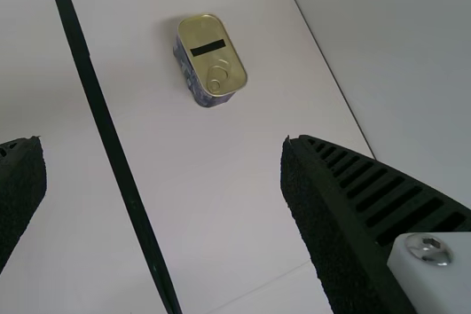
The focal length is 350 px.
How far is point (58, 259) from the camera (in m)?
0.340
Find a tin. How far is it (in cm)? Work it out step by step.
Location: (209, 58)
Edges: (186, 17), (227, 99)
Span in the image = sqrt((227 - 186)^2 + (99 - 17)^2) = 92 px
Actual span ≈ 10.5 cm
Depth = focal length * actual span / span in the image = 350 * 10.5 / 92 = 39.9 cm
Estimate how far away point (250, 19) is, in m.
0.475
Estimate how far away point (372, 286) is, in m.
0.060
